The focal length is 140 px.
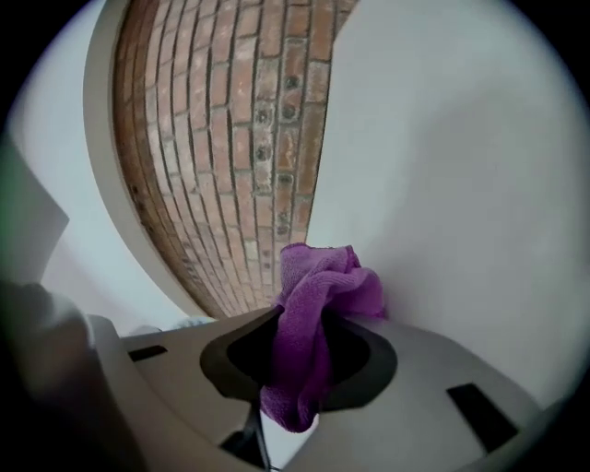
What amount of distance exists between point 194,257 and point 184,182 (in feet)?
1.170

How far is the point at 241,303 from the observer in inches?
32.67

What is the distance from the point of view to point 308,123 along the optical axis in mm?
283

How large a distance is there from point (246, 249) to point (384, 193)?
50.7 cm

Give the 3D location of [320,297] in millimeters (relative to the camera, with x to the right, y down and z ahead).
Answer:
(14, 38, 84)

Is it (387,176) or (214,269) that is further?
(214,269)

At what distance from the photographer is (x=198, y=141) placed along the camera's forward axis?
0.283 meters

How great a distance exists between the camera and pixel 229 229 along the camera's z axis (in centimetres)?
46.6

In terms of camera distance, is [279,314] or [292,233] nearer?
[279,314]

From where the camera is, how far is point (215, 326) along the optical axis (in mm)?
61

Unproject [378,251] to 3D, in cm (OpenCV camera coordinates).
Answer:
(9.2, 1.5, 14.7)

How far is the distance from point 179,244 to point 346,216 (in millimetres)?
667

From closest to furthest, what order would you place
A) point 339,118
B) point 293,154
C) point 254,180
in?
point 339,118 < point 293,154 < point 254,180

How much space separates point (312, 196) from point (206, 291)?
83.6cm

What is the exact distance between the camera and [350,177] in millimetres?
199

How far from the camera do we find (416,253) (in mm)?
97

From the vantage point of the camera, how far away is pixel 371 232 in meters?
0.158

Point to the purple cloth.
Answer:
[323, 305]
